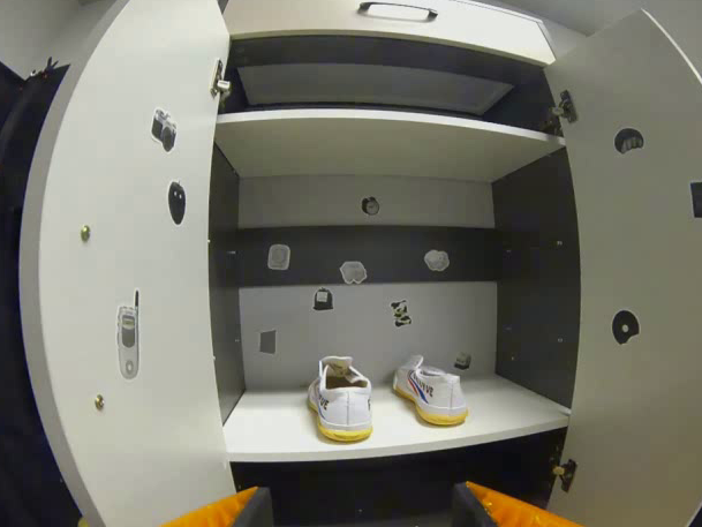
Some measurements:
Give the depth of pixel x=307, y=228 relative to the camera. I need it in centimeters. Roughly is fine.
Its depth is about 67 cm.
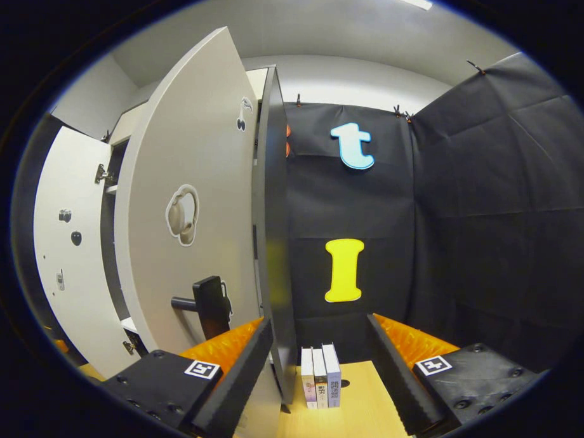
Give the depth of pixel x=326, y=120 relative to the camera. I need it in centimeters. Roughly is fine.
Its depth is about 90 cm.
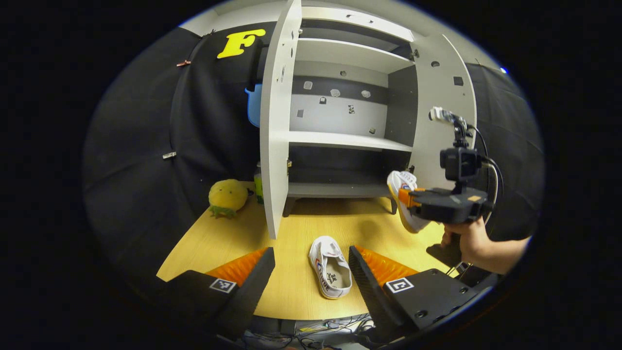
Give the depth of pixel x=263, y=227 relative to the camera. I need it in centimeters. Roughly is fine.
Its depth is about 48 cm.
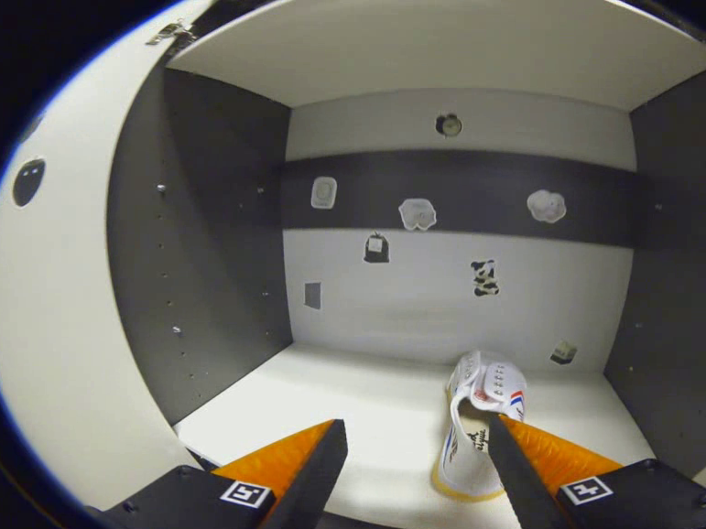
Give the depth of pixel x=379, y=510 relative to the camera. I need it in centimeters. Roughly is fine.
Its depth is about 14 cm.
